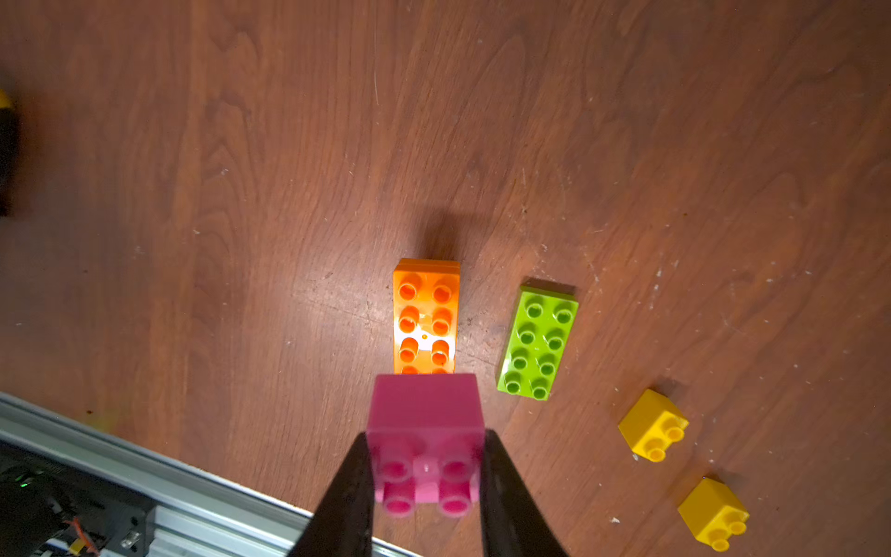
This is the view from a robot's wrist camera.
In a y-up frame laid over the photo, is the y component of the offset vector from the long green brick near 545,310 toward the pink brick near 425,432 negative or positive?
negative
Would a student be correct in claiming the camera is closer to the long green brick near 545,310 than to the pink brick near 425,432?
no
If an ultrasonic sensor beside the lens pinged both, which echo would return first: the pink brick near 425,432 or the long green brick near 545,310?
the pink brick
